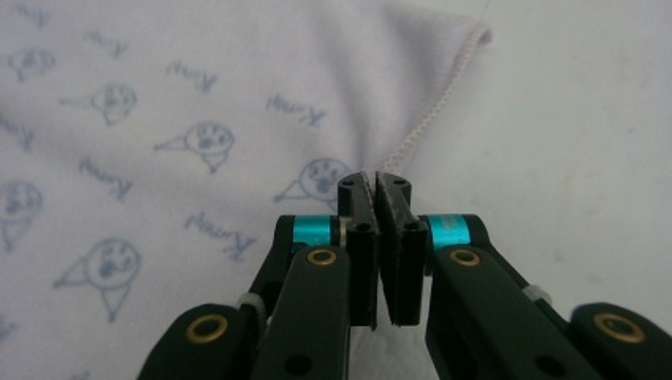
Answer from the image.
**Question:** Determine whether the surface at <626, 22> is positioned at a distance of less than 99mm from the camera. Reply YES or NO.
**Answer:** NO

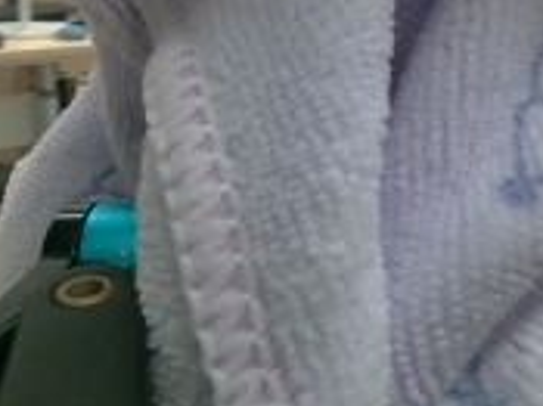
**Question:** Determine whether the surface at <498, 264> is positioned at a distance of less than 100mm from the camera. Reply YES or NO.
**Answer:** YES

